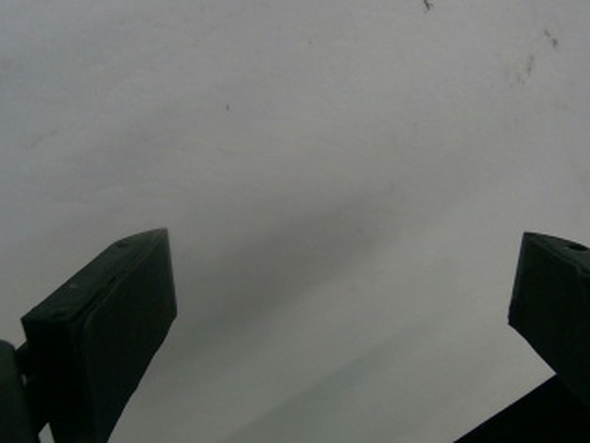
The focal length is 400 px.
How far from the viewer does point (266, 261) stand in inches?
5.40

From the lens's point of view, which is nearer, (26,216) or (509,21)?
(26,216)

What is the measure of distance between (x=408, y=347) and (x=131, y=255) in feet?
0.36

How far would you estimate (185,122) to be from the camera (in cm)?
12.8

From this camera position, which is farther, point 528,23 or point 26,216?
point 528,23

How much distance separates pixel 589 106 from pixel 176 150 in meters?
0.16

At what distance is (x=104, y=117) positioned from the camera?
0.407 ft

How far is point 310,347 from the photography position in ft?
0.47

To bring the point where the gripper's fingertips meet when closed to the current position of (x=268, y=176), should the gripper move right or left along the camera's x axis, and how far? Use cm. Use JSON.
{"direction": "left", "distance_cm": 2.0}

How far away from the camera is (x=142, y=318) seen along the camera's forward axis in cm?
8.2

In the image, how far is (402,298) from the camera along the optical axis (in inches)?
5.80

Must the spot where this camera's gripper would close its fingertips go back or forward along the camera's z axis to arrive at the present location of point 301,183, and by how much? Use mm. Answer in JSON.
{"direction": "forward", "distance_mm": 23}

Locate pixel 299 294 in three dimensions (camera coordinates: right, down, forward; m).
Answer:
(0.002, 0.025, 0.140)

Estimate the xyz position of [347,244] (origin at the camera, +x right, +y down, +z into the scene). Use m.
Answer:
(0.019, 0.008, 0.141)

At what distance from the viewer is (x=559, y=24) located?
0.15 m

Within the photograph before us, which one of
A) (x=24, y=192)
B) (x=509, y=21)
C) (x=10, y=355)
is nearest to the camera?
(x=10, y=355)

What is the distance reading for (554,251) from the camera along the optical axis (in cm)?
8.0

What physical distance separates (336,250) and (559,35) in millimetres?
117

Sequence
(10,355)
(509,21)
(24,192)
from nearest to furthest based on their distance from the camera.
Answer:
(10,355), (24,192), (509,21)

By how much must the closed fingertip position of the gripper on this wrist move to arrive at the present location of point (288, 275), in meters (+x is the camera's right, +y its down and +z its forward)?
(-0.013, 0.011, 0.026)

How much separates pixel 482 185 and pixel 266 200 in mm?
81

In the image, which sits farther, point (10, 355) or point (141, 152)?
point (141, 152)

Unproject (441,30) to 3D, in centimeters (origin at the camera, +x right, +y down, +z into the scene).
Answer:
(5.2, -6.7, 14.0)

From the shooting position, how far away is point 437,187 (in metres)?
0.14

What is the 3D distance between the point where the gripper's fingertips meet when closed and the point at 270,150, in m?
0.04

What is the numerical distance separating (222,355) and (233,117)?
3.16 inches
